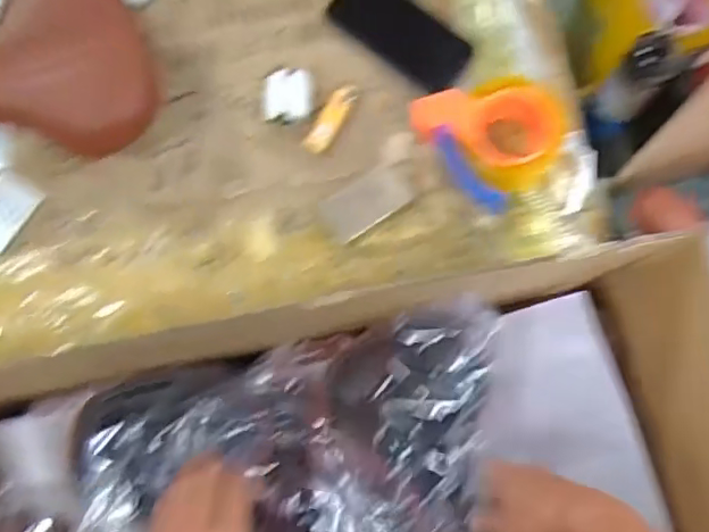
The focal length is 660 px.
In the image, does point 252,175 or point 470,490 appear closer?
point 470,490

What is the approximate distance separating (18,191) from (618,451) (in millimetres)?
681

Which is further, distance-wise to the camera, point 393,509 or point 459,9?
point 459,9

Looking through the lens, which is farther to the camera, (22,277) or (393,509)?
(22,277)

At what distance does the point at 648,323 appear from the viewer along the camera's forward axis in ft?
2.290

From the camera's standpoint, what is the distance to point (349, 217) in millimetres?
710

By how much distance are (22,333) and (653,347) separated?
0.675 meters

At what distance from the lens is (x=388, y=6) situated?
0.796m

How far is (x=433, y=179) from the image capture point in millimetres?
692

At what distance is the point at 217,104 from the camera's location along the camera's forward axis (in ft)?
2.430

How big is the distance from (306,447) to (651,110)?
0.513 m

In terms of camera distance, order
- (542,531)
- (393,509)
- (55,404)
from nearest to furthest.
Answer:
(542,531) < (393,509) < (55,404)

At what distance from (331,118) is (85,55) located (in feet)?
0.840

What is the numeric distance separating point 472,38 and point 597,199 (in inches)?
8.73

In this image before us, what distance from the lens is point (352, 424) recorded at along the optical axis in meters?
0.674

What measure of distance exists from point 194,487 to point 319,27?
0.496 metres

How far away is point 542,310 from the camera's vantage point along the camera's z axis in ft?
2.303

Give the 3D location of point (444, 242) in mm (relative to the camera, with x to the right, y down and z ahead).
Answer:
(96, -25, 699)

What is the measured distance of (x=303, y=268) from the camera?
68.2 cm

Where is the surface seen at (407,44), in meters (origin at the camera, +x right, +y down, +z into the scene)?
(0.065, -0.273, 0.816)

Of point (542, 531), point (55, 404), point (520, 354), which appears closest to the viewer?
point (542, 531)

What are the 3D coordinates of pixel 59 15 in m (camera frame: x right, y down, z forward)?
(-0.297, -0.253, 0.680)

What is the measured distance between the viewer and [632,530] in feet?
1.554
